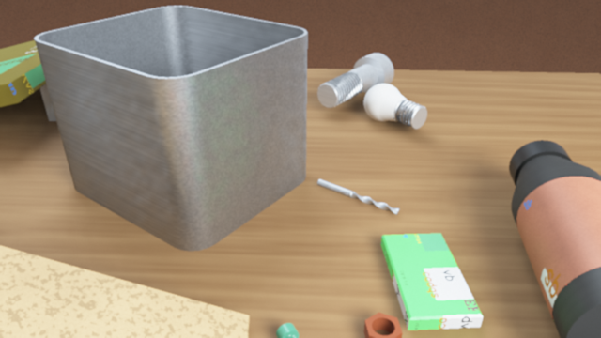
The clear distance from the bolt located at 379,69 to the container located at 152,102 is 7.7 centimetres.
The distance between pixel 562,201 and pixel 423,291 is 6.8 centimetres.
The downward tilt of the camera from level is 30 degrees.
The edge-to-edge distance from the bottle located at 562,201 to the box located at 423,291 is 2.4 centimetres.
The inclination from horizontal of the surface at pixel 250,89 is 90 degrees.
